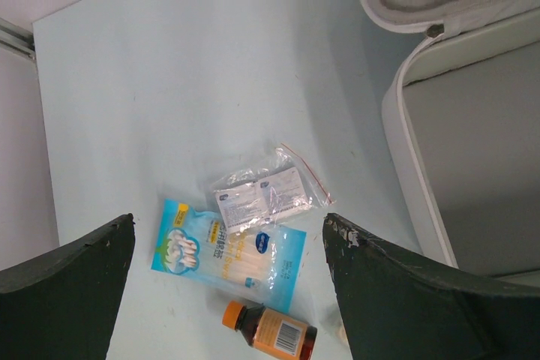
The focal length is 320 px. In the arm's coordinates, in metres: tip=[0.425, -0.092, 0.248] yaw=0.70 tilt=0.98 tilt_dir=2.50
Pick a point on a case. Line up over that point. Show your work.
Case: pixel (463, 112)
Going straight down, the gripper lands at: (294, 212)
Offset right in the image ≈ 0.170 m
Offset up in the image ≈ 0.100 m
Image right, in the arm's axes = (cos(yaw), sin(yaw)) = (cos(0.70), sin(0.70)) = (0.765, 0.644)
Image up, in the arm's axes = (-sin(yaw), cos(yaw)) = (-0.644, 0.765)
Move = offset right · image right + offset up · image up = 0.170 · (0.765, 0.644) + 0.100 · (-0.644, 0.765) = (0.066, 0.186) m
New position = tip + move = (0.425, -0.092) + (0.066, 0.186) = (0.491, 0.094) m
Distance to move = √(0.066² + 0.186²) = 0.197 m
Lined up before moving (within 0.02 m)? 0.197 ≥ 0.02, so no
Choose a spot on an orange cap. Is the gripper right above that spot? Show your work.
Orange cap: pixel (234, 307)
Going straight down, the gripper lands at: (294, 212)
Offset right in the image ≈ -0.066 m
Offset up in the image ≈ -0.106 m
Image right, in the arm's axes = (cos(yaw), sin(yaw)) = (cos(0.70), sin(0.70)) = (0.765, 0.644)
Image up, in the arm's axes = (-sin(yaw), cos(yaw)) = (-0.644, 0.765)
Move = offset right · image right + offset up · image up = -0.066 · (0.765, 0.644) + (-0.106) · (-0.644, 0.765) = (0.018, -0.124) m
New position = tip + move = (0.425, -0.092) + (0.018, -0.124) = (0.443, -0.216) m
Distance to move = √(0.018² + (-0.124)²) = 0.125 m
Lined up (within 0.02 m)? 0.125 ≥ 0.02, so no
